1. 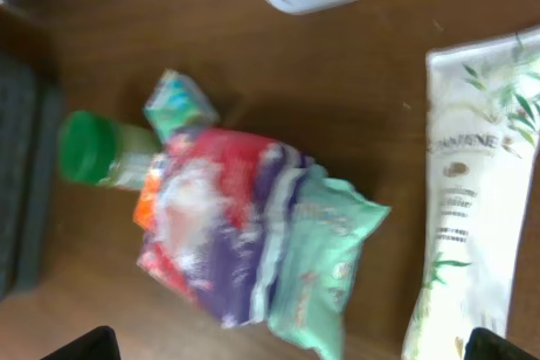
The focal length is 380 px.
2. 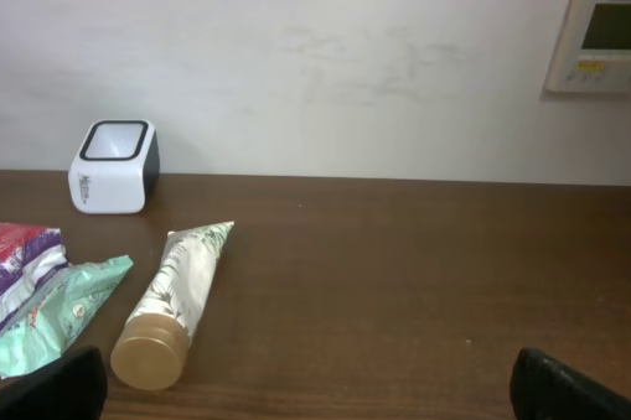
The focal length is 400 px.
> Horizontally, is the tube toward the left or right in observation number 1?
Right.
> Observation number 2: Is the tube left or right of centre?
Left.
